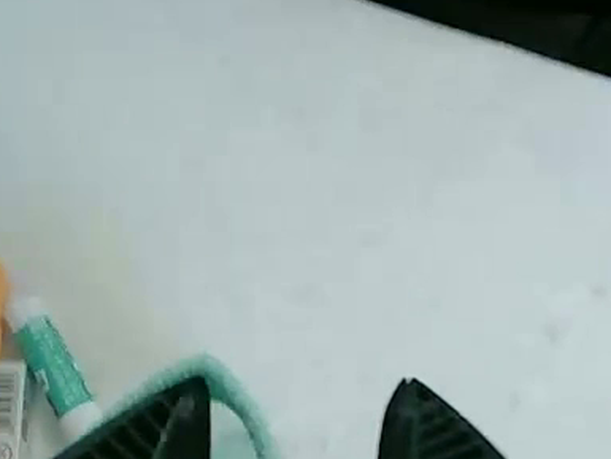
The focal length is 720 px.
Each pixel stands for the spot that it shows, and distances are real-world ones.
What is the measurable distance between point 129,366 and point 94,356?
0.018 metres

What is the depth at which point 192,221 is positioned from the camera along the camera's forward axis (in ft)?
1.212

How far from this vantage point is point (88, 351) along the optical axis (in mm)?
339

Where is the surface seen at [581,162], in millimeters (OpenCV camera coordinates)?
(142, -34, 399)

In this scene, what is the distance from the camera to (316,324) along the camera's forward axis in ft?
1.164

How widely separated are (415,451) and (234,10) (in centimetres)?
35.1

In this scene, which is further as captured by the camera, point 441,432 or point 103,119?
point 103,119

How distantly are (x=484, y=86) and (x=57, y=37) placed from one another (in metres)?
0.238

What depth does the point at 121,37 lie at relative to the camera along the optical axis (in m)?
0.406

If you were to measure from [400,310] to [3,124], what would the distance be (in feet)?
0.761

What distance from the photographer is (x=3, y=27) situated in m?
0.402

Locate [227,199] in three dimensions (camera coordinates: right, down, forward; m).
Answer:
(-0.041, -0.016, 0.376)

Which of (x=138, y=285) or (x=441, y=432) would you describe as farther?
(x=138, y=285)

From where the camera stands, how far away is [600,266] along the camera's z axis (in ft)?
1.243

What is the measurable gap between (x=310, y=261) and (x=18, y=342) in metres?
0.149

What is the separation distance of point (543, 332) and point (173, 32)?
25.3cm

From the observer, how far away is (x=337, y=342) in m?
0.353

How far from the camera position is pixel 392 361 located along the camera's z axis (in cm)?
35.2

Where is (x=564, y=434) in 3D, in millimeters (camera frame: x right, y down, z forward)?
(119, 95, 346)

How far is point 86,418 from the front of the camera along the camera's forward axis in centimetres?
31.4
